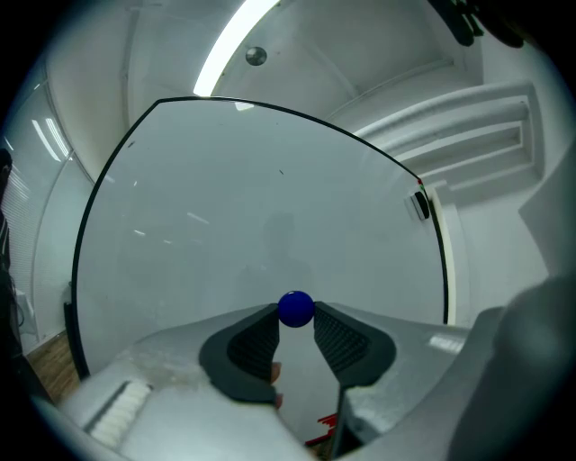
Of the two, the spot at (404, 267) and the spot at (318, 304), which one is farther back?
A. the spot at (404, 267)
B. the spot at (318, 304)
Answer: A
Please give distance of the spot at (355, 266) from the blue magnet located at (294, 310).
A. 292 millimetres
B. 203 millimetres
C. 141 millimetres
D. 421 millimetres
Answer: B
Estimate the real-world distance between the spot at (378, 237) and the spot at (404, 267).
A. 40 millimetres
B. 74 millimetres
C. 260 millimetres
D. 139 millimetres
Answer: D
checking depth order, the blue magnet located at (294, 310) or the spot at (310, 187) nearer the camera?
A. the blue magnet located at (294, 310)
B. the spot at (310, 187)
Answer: A
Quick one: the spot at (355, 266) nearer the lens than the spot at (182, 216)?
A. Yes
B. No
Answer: B
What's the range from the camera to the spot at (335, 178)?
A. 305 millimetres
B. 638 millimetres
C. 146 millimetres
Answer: A
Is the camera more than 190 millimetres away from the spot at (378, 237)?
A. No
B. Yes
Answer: B
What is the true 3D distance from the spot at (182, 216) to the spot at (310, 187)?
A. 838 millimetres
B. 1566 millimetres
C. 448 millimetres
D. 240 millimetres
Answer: D
